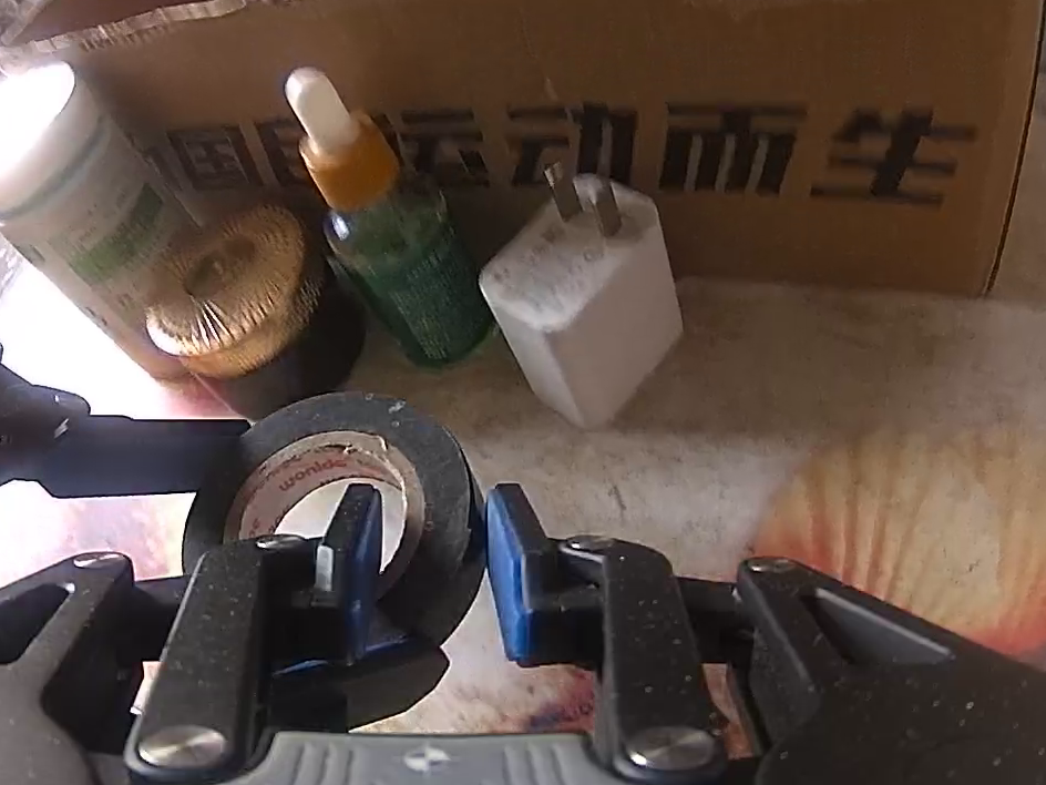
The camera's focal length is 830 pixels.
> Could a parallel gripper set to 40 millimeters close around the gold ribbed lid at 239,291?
Nope
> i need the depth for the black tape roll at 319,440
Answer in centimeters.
16.9 centimeters
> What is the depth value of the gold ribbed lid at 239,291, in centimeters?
24.2 centimeters
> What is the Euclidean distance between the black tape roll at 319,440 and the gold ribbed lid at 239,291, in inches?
3.4 inches
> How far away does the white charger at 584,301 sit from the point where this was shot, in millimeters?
190 millimeters
